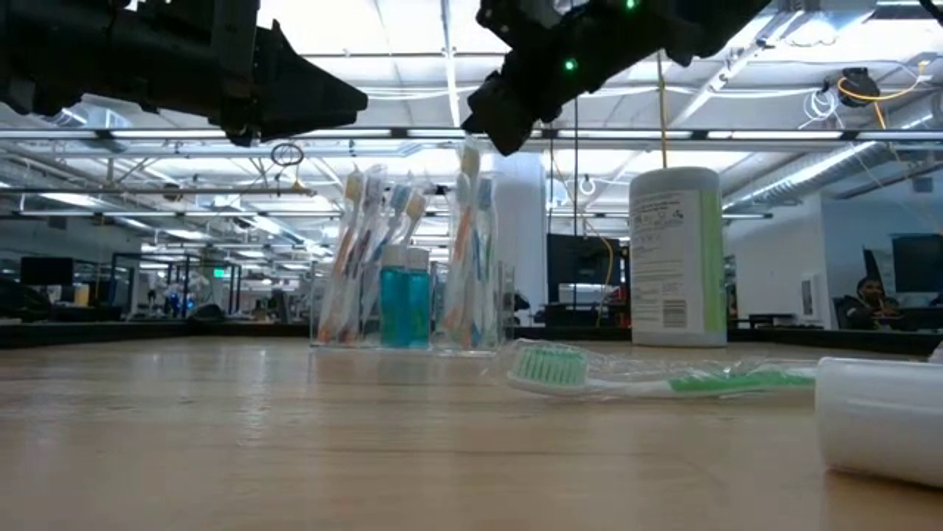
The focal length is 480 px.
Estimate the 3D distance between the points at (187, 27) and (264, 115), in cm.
7.3
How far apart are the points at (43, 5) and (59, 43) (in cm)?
2.2
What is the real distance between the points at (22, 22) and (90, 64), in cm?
3.4
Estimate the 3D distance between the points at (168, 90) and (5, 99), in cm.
8.4
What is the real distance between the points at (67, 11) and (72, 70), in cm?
3.2
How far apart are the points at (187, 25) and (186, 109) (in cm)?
5.2
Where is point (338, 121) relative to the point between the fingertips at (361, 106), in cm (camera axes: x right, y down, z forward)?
-2.2, 0.8, 1.3
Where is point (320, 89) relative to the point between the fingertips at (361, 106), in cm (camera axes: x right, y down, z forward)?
-1.8, 0.2, -4.3
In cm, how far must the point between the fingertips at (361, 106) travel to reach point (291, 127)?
5.8
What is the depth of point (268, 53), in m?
0.30
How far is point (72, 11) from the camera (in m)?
0.28
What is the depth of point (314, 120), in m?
0.38
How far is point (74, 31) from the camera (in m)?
0.28
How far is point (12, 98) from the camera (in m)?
0.28
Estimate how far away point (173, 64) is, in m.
0.30
